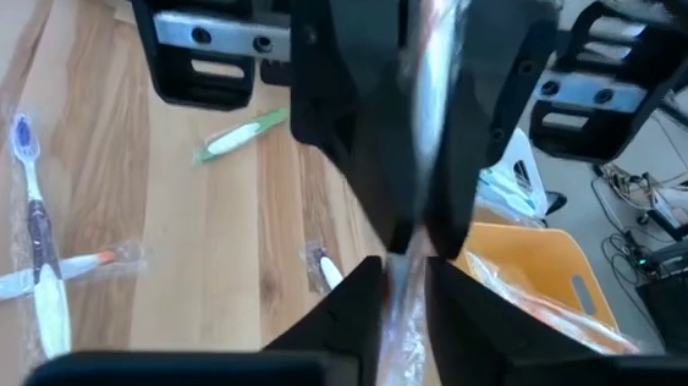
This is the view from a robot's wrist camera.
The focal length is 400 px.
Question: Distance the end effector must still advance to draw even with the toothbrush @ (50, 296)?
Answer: About 9.9 cm

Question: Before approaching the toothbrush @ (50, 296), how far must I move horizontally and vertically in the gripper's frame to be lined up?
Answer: 19.5 cm left; 7.5 cm down

